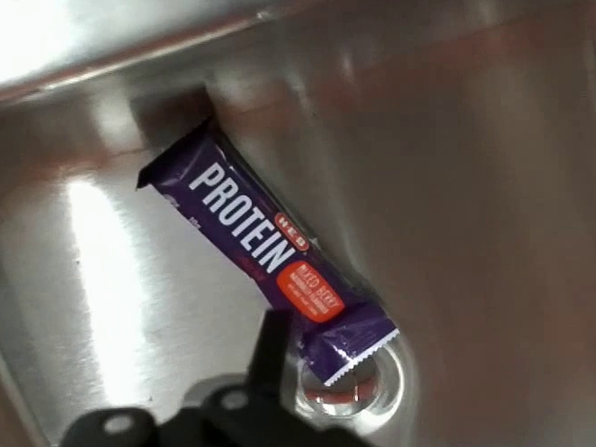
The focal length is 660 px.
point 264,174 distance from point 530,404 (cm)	18.9
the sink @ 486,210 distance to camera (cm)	32.0
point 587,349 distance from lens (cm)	33.4
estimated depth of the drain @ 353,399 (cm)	35.1
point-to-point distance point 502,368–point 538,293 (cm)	4.6
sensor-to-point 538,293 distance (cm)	32.9
